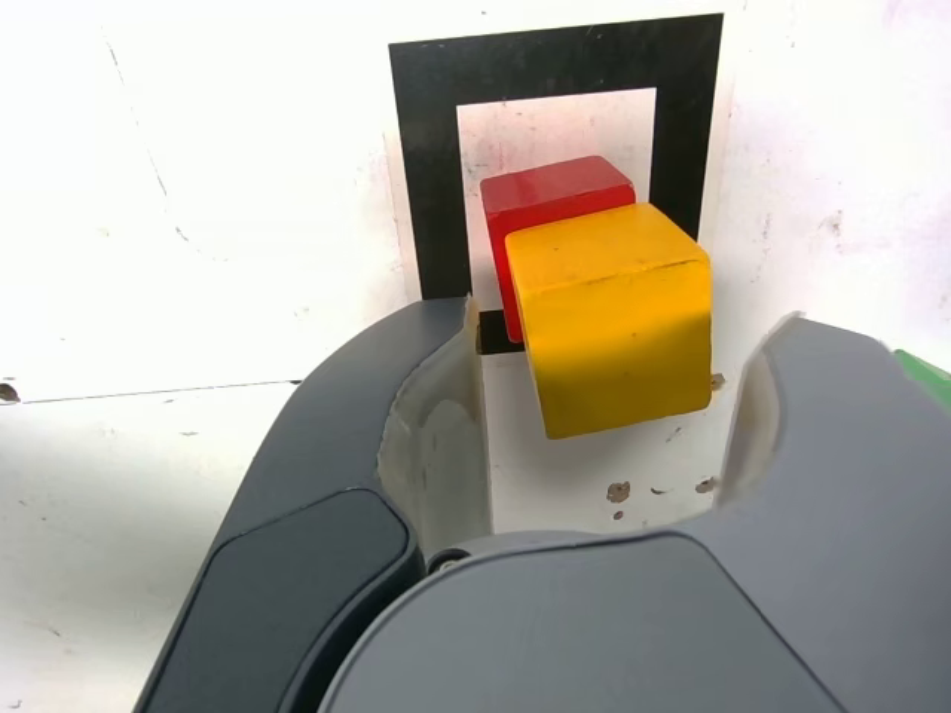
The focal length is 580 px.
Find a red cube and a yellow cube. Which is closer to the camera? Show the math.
Red cube: at (547, 186), depth ≈ 16.4 cm
Yellow cube: at (617, 349), depth ≈ 12.8 cm
Comparison: 12.8 < 16.4
Closer to the camera: yellow cube
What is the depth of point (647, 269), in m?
0.121
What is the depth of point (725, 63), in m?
0.173
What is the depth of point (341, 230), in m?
0.195
